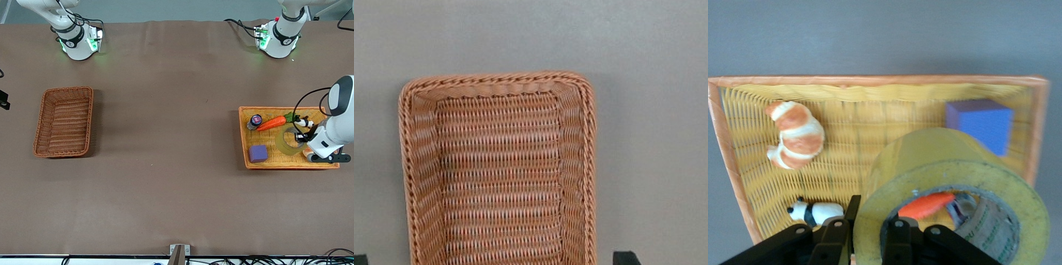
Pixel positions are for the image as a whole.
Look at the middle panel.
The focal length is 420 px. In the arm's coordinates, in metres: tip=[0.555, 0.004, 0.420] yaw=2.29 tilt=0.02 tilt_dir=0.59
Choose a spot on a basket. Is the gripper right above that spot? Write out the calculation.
Basket: pixel (501, 193)
Going straight down, the gripper lands at: (509, 112)
Offset right in the image ≈ -0.013 m
Offset up in the image ≈ -0.117 m
Image right, in the arm's axes = (cos(yaw), sin(yaw)) = (cos(2.29), sin(2.29)) = (-0.659, 0.752)
Image up, in the arm's axes = (-sin(yaw), cos(yaw)) = (-0.752, -0.659)
Move = offset right · image right + offset up · image up = -0.013 · (-0.659, 0.752) + (-0.117) · (-0.752, -0.659) = (0.097, 0.067) m
New position = tip + move = (0.555, 0.004) + (0.097, 0.067) = (0.652, 0.071) m
Length of the move = √(0.097² + 0.067²) = 0.118 m
Lined up (within 0.02 m)? 0.118 ≥ 0.02, so no
